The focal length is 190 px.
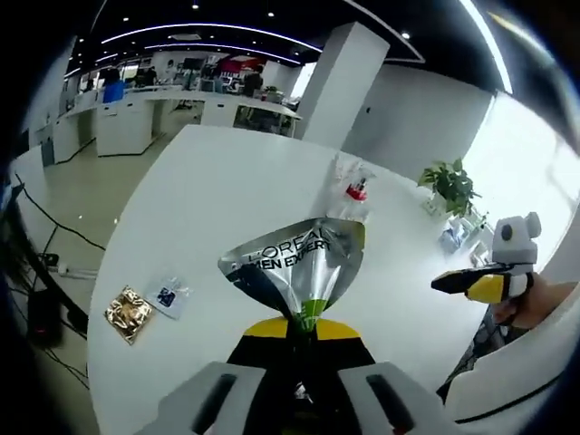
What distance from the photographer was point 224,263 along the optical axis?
109 mm

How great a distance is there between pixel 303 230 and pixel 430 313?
0.41 m

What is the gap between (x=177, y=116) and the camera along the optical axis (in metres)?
3.05

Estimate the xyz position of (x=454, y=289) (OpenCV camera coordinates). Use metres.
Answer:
(0.184, 0.071, 0.162)

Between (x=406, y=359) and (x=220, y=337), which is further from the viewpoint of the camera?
(x=406, y=359)

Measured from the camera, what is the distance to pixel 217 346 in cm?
18.2

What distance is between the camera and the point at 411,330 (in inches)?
11.13

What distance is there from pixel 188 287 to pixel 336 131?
2.88 metres

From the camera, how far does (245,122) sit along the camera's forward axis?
2893mm

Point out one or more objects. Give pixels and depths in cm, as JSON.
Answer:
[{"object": "white table", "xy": [217, 199], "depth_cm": 38.1}]

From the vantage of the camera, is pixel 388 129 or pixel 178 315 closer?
pixel 178 315

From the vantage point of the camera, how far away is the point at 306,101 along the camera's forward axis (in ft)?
7.84

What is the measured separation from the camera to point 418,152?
7.228ft

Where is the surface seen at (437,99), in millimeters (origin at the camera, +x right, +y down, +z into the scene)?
(2014, -1888, 1722)

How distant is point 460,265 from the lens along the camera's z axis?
578 mm

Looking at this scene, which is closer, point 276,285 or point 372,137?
point 276,285

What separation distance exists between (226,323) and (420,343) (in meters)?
0.34

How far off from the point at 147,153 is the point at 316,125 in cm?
233.2
